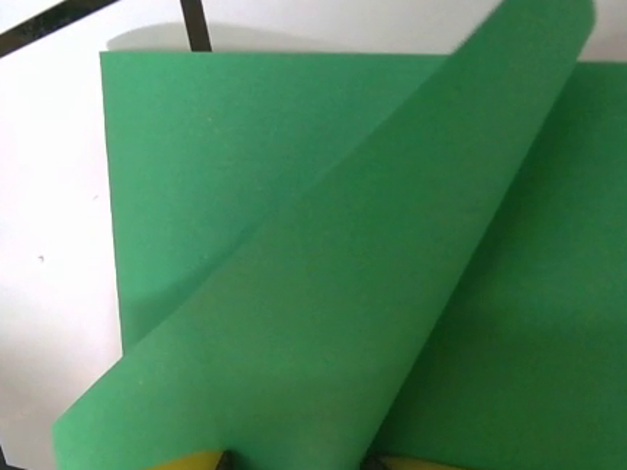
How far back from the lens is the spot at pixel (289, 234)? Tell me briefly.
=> Somewhere near 8.0cm.
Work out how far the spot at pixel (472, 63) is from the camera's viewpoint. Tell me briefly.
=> 6.7cm or so.
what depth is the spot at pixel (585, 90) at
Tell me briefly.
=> It's about 6.4cm away.
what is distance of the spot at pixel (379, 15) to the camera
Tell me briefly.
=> 7.3cm from the camera.
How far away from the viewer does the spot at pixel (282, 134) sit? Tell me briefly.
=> Maybe 8.4cm.
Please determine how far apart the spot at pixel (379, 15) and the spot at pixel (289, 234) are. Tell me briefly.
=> That's roughly 3.0cm.
